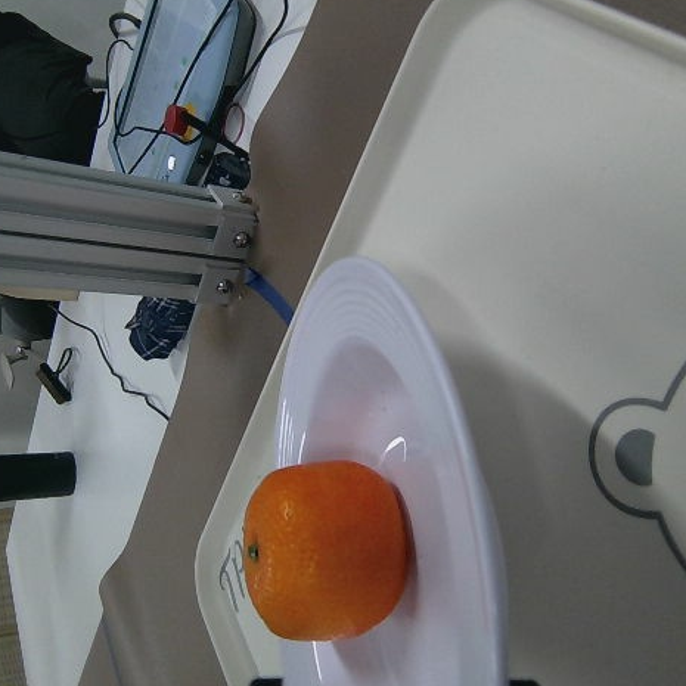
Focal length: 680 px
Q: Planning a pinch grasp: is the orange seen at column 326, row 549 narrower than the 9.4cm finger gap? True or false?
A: true
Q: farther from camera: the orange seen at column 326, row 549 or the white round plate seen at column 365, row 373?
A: white round plate
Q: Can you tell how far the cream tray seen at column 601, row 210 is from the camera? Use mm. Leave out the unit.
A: 220
